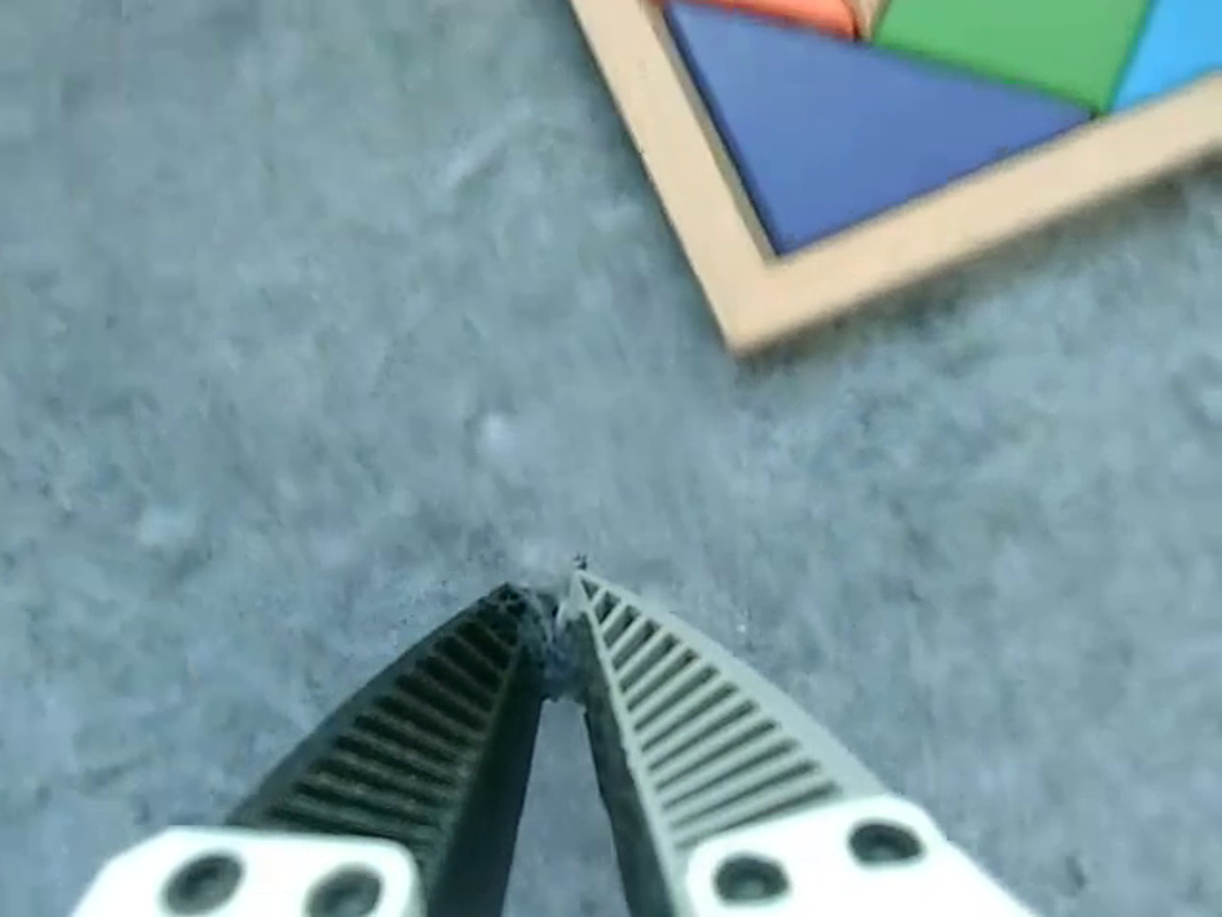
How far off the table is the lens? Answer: Approximately 13.5 centimeters
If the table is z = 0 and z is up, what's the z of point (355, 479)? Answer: Approximately 0.0 centimeters
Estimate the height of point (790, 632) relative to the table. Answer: Approximately 0.0 centimeters
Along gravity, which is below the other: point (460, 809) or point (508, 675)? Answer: Point (508, 675)
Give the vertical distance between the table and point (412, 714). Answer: Approximately 3.9 centimeters
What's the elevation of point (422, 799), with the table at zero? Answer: Approximately 5.0 centimeters
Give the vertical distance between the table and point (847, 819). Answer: Approximately 5.2 centimeters
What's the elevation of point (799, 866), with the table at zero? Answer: Approximately 5.7 centimeters
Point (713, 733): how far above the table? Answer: Approximately 3.8 centimeters
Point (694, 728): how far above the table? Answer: Approximately 3.7 centimeters
